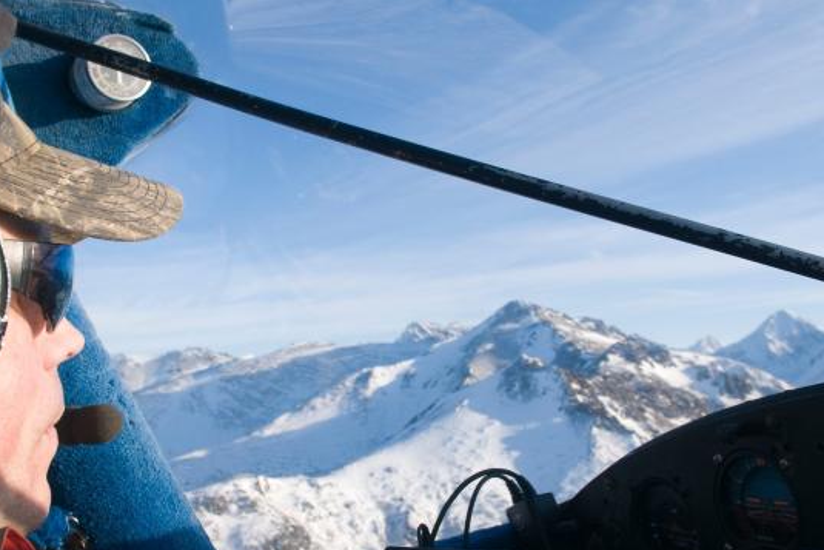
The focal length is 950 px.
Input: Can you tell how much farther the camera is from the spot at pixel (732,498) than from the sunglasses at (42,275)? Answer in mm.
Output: 236 mm
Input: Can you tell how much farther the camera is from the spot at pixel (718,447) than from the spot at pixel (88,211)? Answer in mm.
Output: 228 mm
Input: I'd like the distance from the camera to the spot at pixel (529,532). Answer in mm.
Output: 822 mm
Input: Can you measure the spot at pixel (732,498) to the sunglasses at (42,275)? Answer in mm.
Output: 521 mm
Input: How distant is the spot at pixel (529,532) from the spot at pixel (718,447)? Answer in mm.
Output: 191 mm
